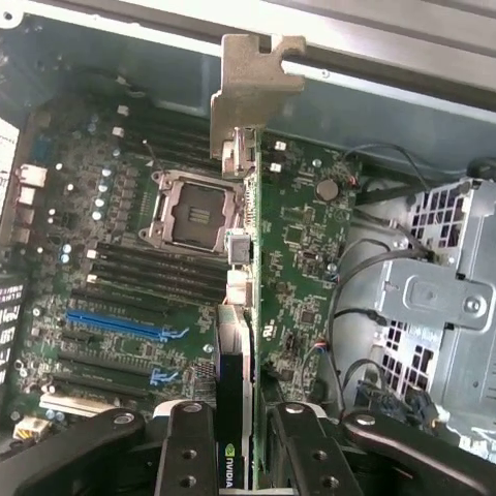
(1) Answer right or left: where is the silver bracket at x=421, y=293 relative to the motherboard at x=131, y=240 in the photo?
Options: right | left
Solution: right
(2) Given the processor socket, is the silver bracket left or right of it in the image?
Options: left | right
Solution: right
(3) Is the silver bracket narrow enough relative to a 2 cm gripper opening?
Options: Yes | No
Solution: No
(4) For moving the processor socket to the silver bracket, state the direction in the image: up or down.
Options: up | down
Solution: down
